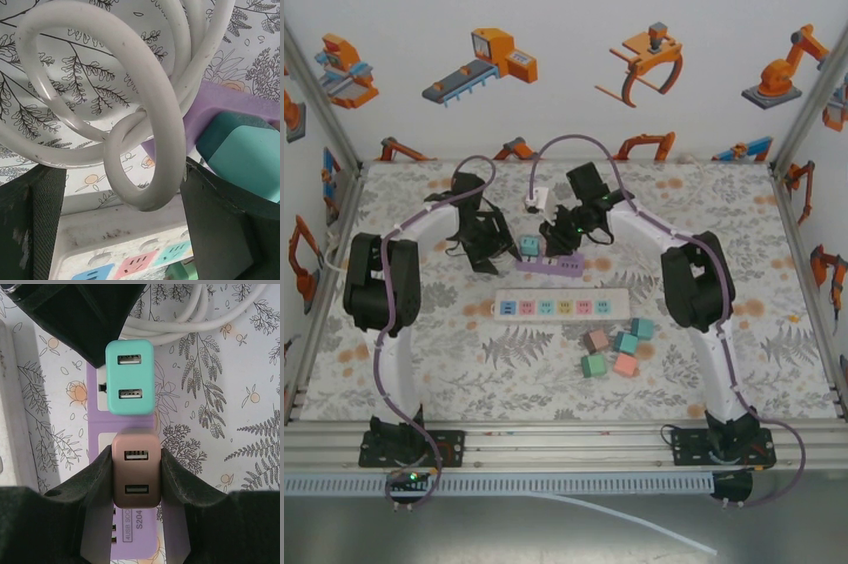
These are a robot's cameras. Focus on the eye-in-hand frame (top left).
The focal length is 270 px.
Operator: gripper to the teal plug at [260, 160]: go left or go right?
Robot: With respect to the fingers, the teal plug at [260, 160] is located on the right.
